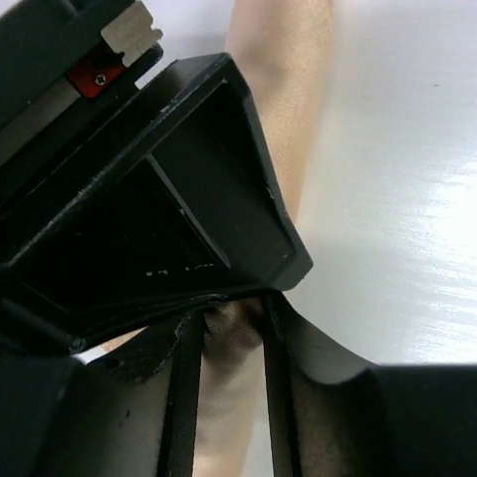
Which way should I jog the tool to line it up with the roll seen at (285,90), left or right? -> right
Tell me how much farther the gripper must advance to line up with the roll seen at (285,90). Report lengths in centimetres. Digits only. -> 4.5
